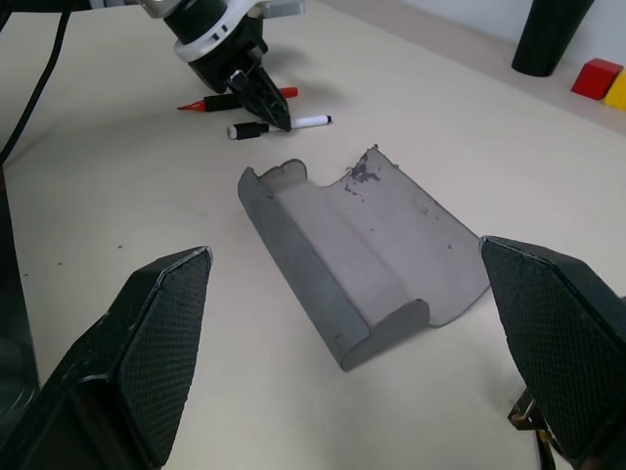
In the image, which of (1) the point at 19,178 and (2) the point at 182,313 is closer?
(2) the point at 182,313

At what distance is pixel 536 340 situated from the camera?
0.076 m

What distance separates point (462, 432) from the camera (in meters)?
0.190

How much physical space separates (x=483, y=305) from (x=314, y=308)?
0.112 meters

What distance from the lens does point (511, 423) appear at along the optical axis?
19.5 cm

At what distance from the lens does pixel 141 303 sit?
6.6cm

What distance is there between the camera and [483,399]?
0.666ft

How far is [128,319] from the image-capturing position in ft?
0.207

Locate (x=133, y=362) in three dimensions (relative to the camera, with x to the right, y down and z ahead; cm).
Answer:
(-2.7, 2.0, 5.9)

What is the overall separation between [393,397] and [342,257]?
0.098 metres

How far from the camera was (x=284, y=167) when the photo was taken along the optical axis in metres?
0.294

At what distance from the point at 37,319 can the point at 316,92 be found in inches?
14.69

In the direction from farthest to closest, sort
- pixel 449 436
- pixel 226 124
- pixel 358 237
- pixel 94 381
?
pixel 226 124, pixel 358 237, pixel 449 436, pixel 94 381

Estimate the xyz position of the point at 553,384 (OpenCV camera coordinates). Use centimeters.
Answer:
(4.6, 2.8, 7.1)

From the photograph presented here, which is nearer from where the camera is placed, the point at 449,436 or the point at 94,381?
the point at 94,381

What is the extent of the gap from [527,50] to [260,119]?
433mm

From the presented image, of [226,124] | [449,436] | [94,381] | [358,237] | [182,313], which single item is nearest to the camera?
[94,381]

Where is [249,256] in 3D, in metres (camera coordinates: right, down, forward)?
(-0.040, 0.015, 0.267)

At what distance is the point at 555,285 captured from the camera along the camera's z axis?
7.1 centimetres

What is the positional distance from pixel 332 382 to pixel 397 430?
39mm

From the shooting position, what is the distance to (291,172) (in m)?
0.302

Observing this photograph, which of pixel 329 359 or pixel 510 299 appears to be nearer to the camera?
pixel 510 299

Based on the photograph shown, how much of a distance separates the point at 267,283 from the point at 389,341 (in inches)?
3.33
